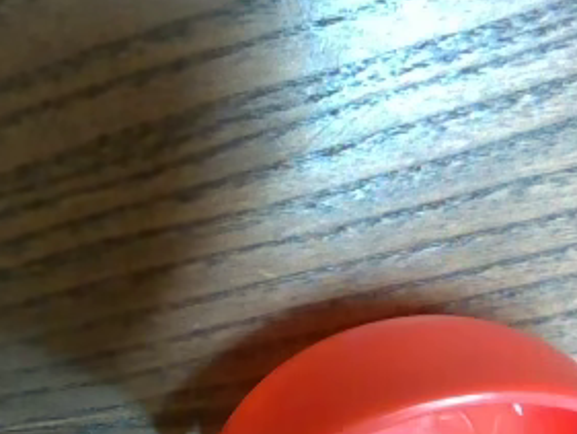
range to the point at [235, 169] (cm)	9.3
straight-line distance the point at [243, 33] to the point at [222, 204] (cm)	2.3
camera range to the point at [7, 356] (cm)	9.6
d(the point at [7, 356], the point at [235, 169]) (cm)	4.4
the point at [93, 305] camera distance (cm)	9.5
depth to the point at [152, 217] (cm)	9.3
